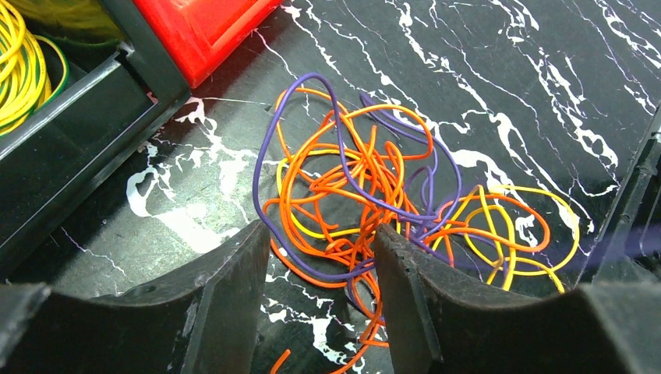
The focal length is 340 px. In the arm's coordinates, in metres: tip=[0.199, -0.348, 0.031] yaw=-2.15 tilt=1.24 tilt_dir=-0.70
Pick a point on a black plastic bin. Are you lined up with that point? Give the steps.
Black plastic bin: at (72, 143)
Going straight down, the gripper lands at: (309, 236)
Gap right in the image ≈ -0.092 m
Gap up in the image ≈ 0.017 m
Image right, in the arm's axes = (cos(yaw), sin(yaw)) = (cos(-2.15), sin(-2.15)) = (-0.547, -0.837)
Image up, in the arm's axes = (-sin(yaw), cos(yaw)) = (0.837, -0.547)
Move = gap right * image right + gap up * image up = -0.092 * (-0.547, -0.837) + 0.017 * (0.837, -0.547) = (0.065, 0.068) m
Goal = tip + move = (0.199, -0.348) + (0.065, 0.068) = (0.264, -0.280) m
Distance to move = sqrt(0.065^2 + 0.068^2) = 0.094 m
Lined up (within 0.02 m)? 0.094 >= 0.02, so no
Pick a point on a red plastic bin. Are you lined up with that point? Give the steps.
Red plastic bin: at (203, 27)
Going straight down, the gripper lands at: (309, 236)
Gap right in the image ≈ -0.058 m
Gap up in the image ≈ 0.071 m
Image right, in the arm's axes = (cos(yaw), sin(yaw)) = (cos(-2.15), sin(-2.15)) = (-0.547, -0.837)
Image up, in the arm's axes = (-sin(yaw), cos(yaw)) = (0.837, -0.547)
Move = gap right * image right + gap up * image up = -0.058 * (-0.547, -0.837) + 0.071 * (0.837, -0.547) = (0.091, 0.010) m
Goal = tip + move = (0.199, -0.348) + (0.091, 0.010) = (0.290, -0.338) m
Distance to move = sqrt(0.091^2 + 0.010^2) = 0.092 m
Lined up (within 0.02 m)? 0.092 >= 0.02, so no
